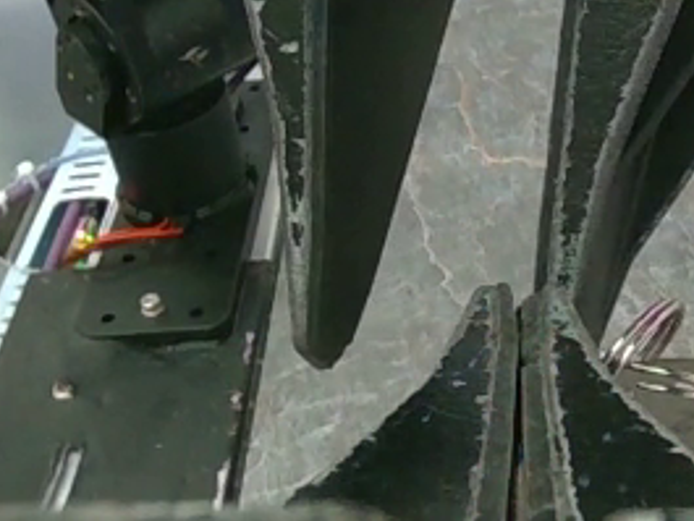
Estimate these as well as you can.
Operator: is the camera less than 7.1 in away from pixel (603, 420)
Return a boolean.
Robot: true
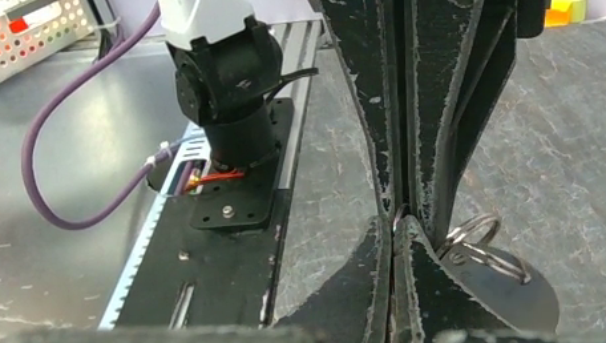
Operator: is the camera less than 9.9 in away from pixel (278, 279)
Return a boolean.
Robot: false
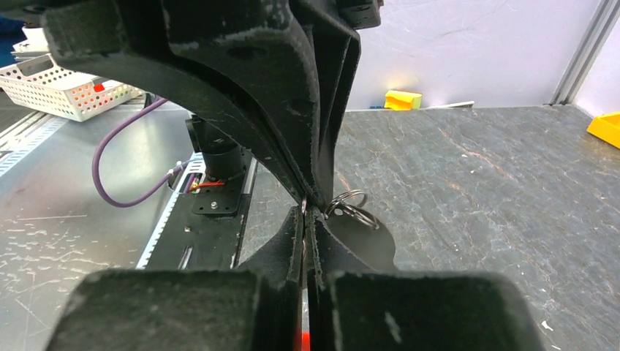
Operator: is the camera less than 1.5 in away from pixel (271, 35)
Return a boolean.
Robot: false
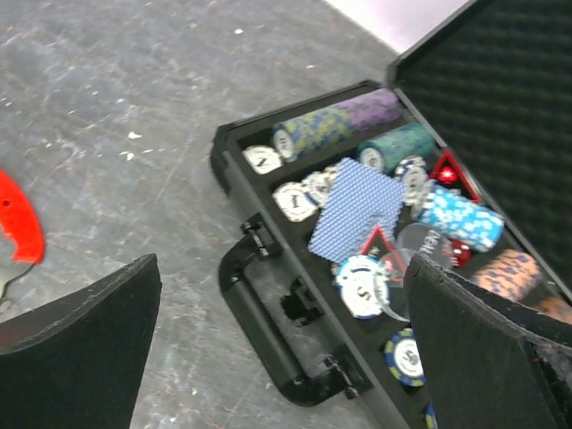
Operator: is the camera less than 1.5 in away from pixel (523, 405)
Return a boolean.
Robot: false
